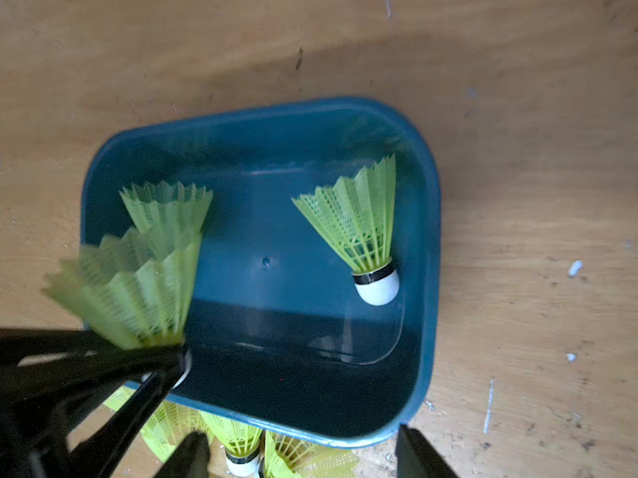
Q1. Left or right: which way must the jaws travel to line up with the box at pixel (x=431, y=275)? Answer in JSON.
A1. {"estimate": "right"}

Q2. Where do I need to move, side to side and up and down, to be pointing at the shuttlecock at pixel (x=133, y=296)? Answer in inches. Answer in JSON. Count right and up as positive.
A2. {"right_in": -2.8, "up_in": 0.4}

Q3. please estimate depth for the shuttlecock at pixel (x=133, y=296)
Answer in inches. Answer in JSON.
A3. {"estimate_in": 5.8}

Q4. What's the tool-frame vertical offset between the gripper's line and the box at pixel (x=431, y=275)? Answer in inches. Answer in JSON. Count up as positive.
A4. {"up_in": 0.8}

